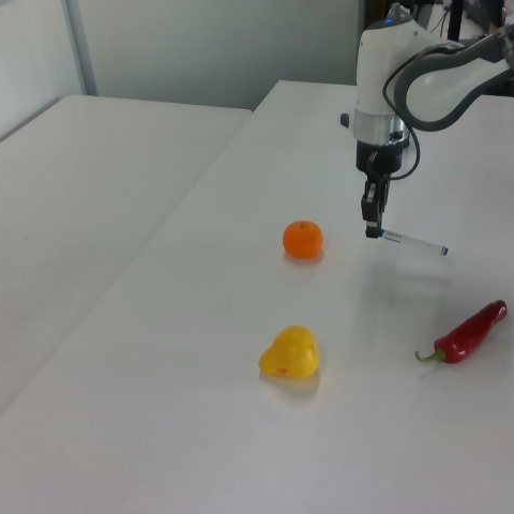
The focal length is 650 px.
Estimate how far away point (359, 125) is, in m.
1.035
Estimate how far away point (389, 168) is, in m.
1.054
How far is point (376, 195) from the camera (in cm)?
108.0
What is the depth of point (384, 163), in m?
1.048
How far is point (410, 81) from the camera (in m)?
0.886
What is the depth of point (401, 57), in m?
0.961
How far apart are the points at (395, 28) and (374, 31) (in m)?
0.031
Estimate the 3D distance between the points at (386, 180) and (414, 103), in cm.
23.1
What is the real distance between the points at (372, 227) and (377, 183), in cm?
9.3
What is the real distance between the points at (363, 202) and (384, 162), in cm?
7.3
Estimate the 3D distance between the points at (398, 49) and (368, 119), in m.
0.112
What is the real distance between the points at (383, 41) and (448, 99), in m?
0.148
